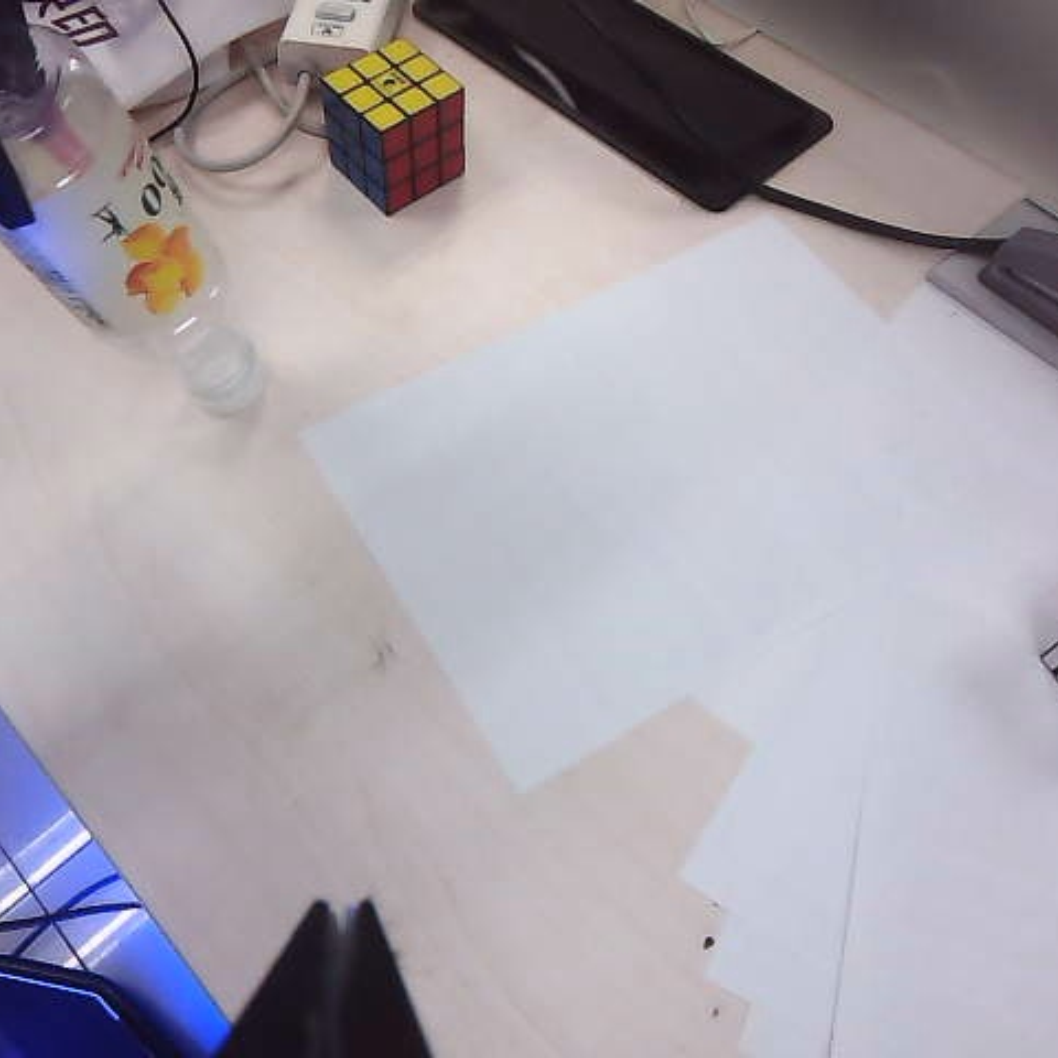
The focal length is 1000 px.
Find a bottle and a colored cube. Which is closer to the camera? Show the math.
Bottle: at (115, 241), depth ≈ 37.0 cm
Colored cube: at (393, 109), depth ≈ 53.8 cm
Compare the depths: 37.0 < 53.8
Answer: bottle
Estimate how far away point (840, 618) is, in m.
0.449
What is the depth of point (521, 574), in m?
0.463
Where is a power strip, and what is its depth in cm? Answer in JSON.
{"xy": [349, 38], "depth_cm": 59.2}
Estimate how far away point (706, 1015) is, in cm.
37.1
